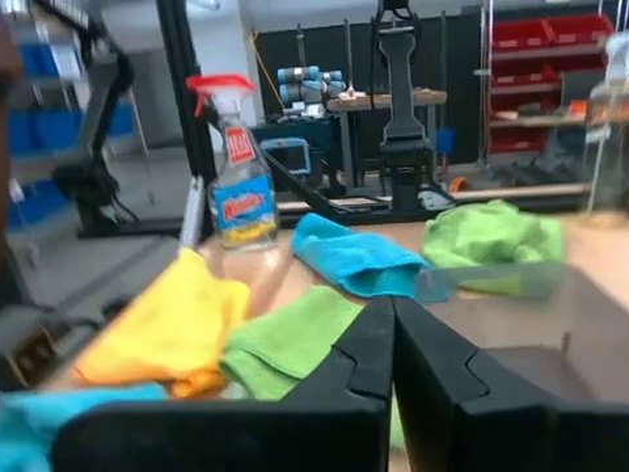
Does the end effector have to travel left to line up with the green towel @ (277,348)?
yep
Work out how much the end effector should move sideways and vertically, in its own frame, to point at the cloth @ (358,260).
left 6 millimetres, down 154 millimetres
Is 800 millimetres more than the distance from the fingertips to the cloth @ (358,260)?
yep
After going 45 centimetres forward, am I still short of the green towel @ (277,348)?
nope
